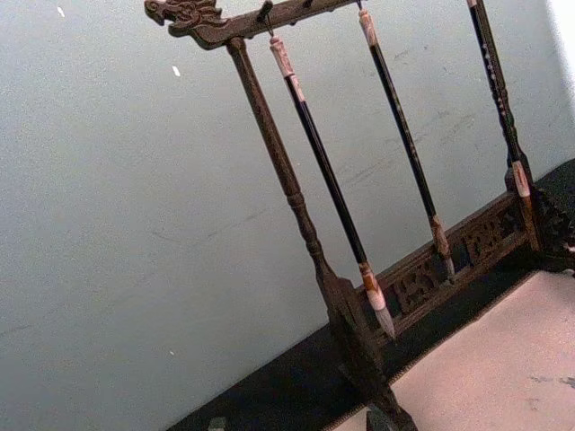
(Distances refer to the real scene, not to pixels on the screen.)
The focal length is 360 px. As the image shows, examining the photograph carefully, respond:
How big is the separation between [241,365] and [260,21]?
0.380 meters

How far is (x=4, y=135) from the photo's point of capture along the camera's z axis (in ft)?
1.032

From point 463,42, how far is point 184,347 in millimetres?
532

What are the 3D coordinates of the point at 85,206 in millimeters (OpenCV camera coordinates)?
(-201, -3, 348)

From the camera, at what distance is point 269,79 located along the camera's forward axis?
0.392 metres

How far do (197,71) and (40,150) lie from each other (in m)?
0.167

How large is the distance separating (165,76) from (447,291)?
0.327 metres

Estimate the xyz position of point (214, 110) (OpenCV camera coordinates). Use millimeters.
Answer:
(-80, -106, 377)

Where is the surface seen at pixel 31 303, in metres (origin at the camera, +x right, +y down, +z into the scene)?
(-0.253, 0.093, 0.345)

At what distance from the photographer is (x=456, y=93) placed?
1.604ft

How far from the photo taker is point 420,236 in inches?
19.84

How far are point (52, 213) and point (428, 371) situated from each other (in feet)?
1.184

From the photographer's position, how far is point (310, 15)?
0.774ft

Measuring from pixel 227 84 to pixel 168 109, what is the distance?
6.8 centimetres

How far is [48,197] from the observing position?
1.100 feet

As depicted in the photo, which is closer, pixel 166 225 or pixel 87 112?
pixel 87 112

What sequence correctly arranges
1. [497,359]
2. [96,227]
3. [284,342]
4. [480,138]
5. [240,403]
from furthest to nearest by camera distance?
[480,138] > [284,342] > [96,227] > [240,403] > [497,359]

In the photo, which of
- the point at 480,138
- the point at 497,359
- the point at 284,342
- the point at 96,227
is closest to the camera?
the point at 497,359

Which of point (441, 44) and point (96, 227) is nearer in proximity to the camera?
point (96, 227)

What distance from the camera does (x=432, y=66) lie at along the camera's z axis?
467 mm

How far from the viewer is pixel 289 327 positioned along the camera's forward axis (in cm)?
45.2

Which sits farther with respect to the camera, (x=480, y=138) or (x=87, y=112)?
(x=480, y=138)

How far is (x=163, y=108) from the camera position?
1.176 ft
